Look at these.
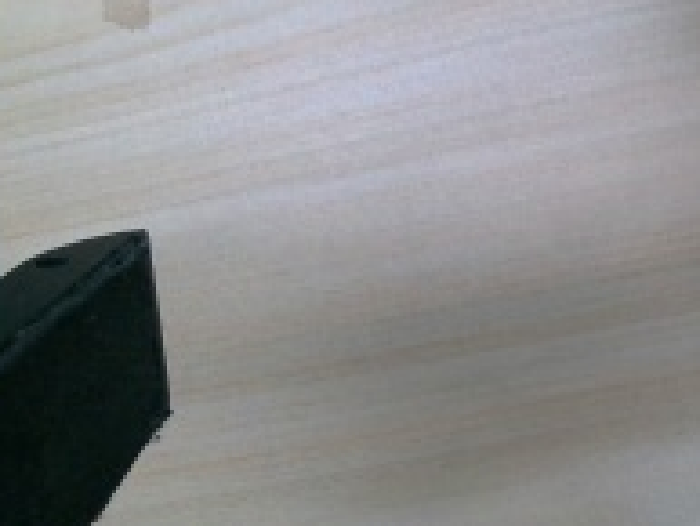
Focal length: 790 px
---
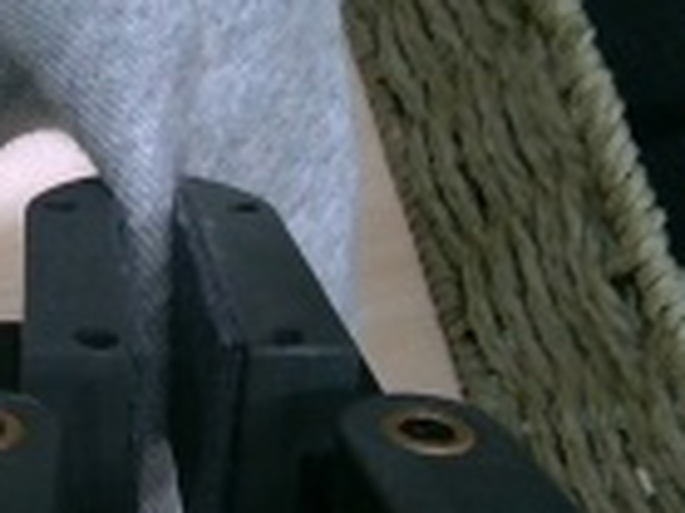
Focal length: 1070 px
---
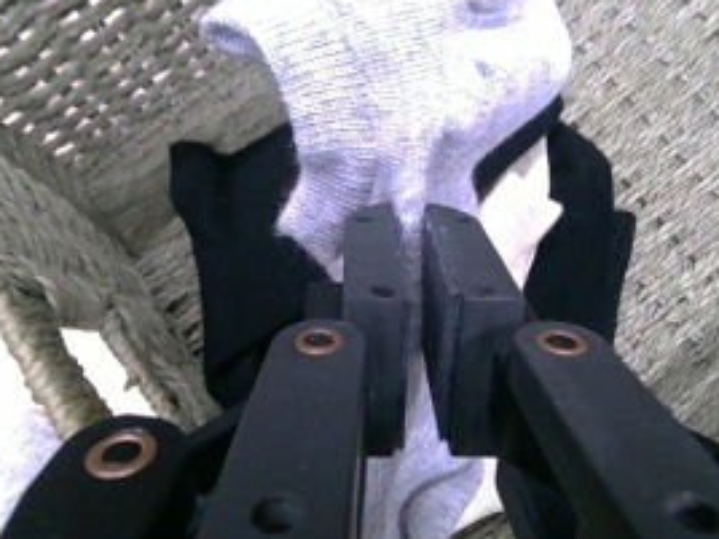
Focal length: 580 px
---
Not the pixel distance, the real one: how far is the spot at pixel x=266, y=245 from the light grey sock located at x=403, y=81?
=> 4.7 inches
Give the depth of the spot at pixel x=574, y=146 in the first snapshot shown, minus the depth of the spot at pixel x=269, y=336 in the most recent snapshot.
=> -2.5 inches
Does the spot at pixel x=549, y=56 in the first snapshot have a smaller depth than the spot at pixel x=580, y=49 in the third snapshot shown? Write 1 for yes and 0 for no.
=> 1
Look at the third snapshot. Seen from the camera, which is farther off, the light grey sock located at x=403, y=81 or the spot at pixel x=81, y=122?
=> The spot at pixel x=81, y=122
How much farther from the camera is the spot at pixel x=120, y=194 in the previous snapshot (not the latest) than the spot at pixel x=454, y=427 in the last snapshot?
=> 1.0 inches
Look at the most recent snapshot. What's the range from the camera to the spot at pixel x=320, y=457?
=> 2.3 inches
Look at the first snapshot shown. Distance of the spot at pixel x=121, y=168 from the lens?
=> 6.5 inches
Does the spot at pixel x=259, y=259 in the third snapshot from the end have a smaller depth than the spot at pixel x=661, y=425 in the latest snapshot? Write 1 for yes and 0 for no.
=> 0
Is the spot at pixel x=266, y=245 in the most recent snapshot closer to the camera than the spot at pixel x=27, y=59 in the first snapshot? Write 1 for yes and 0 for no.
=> 0
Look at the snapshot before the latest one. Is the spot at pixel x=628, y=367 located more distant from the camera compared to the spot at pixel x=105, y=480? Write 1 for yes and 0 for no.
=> 1
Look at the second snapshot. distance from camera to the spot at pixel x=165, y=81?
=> 4.4 inches
